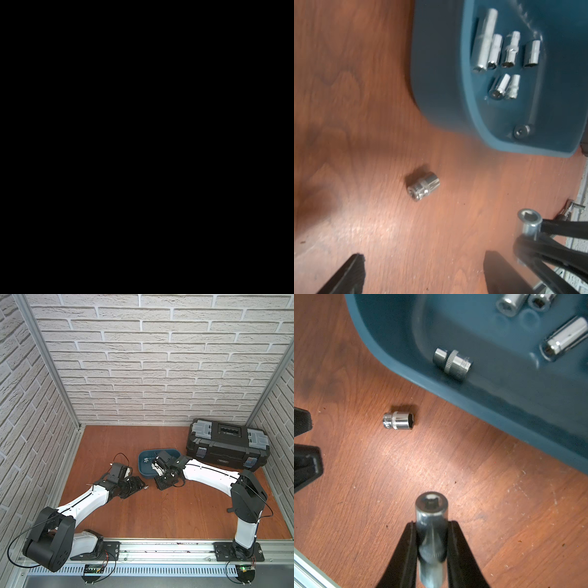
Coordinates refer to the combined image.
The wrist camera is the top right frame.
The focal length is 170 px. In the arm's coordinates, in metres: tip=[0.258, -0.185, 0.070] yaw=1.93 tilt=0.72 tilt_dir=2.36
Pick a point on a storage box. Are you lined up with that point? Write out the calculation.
Storage box: pixel (440, 80)
Where the gripper would land if lowered vertically: (382, 213)
Offset right in the image ~ 0.016 m
Offset up in the image ~ 0.088 m
Image right, in the arm's axes = (cos(yaw), sin(yaw)) = (cos(1.93), sin(1.93)) = (-0.352, 0.936)
Image up, in the arm's axes = (-sin(yaw), cos(yaw)) = (-0.936, -0.352)
Move = offset right * image right + offset up * image up = 0.016 * (-0.352, 0.936) + 0.088 * (-0.936, -0.352) = (-0.088, -0.016) m
Target = tip + move = (0.258, -0.185) + (-0.088, -0.016) = (0.170, -0.201) m
Distance to move = sqrt((-0.088)**2 + (-0.016)**2) = 0.089 m
Lined up (within 0.02 m)? 0.089 >= 0.02, so no
